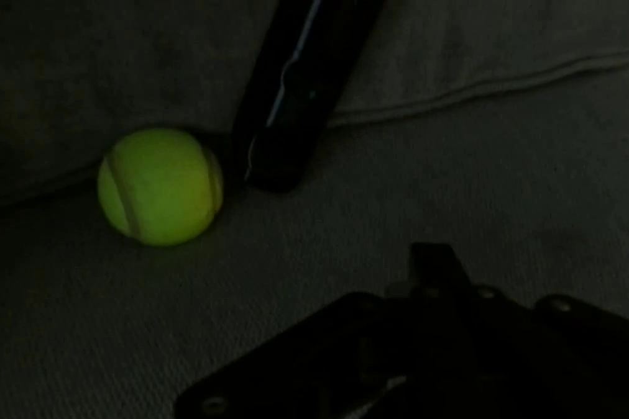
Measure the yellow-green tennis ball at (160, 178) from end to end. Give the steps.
Physical span ~ 6.1 cm
Edges: (160, 128), (160, 246)
Apparent span = 246 - 128 = 118 px
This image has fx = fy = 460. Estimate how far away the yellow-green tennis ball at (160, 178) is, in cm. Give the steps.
Depth = focal length * physical span / apparent span = 460 * 6.1 / 118 = 23.8 cm
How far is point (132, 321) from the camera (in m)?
0.221
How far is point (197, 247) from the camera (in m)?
0.247
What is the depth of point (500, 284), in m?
0.234
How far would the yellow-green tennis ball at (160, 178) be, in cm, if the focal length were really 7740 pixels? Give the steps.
Depth = focal length * physical span / apparent span = 7740 * 6.1 / 118 = 400.1 cm
